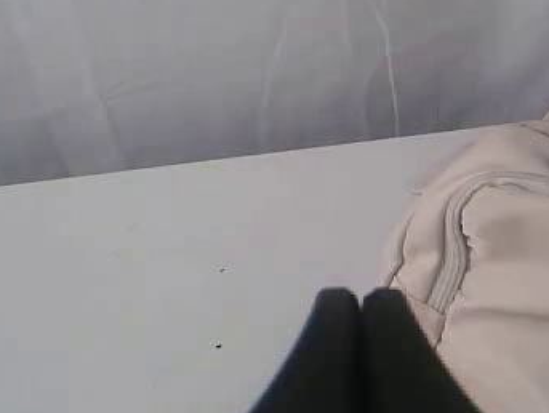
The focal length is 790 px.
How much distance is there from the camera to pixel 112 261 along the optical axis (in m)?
0.70

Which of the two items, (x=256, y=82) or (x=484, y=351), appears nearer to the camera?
(x=484, y=351)

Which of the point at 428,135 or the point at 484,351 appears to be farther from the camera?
the point at 428,135

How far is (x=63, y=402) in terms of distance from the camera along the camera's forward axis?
570 millimetres

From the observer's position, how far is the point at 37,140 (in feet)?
2.74

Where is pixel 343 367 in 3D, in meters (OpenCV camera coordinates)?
(0.008, 0.019, 0.093)

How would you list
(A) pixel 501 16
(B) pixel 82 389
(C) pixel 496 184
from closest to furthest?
(C) pixel 496 184
(B) pixel 82 389
(A) pixel 501 16

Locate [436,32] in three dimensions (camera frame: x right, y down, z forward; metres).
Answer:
(0.154, -0.166, 0.734)

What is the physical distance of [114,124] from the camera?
81.9 cm

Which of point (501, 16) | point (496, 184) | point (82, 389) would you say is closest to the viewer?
point (496, 184)

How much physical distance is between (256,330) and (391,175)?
24.6cm

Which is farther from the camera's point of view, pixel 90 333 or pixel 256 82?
pixel 256 82

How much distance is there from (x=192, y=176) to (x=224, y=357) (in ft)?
0.91

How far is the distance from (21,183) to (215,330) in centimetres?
34.2

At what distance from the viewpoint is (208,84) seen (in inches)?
31.05

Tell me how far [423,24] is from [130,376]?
1.329 ft

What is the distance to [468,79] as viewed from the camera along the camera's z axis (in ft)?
2.50

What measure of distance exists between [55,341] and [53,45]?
0.29m

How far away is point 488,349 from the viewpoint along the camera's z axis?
45.7 cm

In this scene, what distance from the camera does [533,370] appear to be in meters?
0.43

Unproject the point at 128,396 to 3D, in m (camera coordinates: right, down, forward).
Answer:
(-0.098, 0.128, 0.565)

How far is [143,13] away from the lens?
2.437 feet

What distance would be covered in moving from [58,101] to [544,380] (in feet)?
1.83
